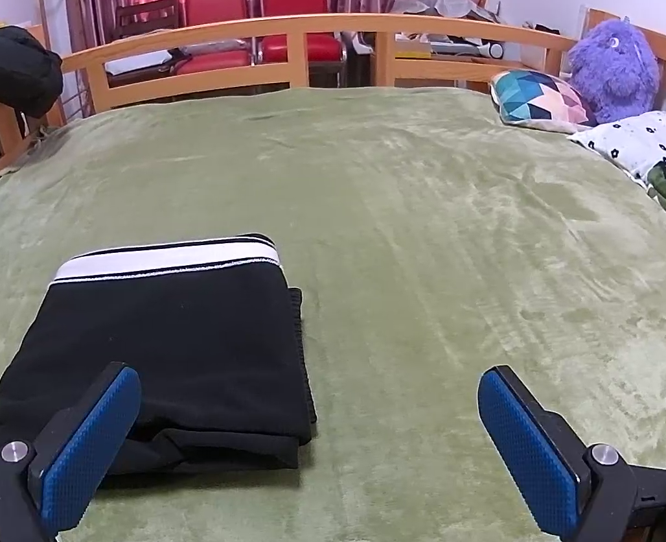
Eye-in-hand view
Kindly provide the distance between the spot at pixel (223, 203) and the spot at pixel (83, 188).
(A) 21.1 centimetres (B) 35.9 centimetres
(B) 35.9 centimetres
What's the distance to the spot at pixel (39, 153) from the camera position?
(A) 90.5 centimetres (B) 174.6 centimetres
(A) 90.5 centimetres
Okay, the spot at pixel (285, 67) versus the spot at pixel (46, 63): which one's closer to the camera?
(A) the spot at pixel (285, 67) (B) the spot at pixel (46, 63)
(B) the spot at pixel (46, 63)
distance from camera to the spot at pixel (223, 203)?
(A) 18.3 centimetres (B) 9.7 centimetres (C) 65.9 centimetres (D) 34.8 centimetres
(C) 65.9 centimetres
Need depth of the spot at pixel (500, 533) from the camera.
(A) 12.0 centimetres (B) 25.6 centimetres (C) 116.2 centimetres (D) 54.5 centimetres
(B) 25.6 centimetres
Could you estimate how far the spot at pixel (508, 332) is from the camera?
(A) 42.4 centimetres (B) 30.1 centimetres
(A) 42.4 centimetres
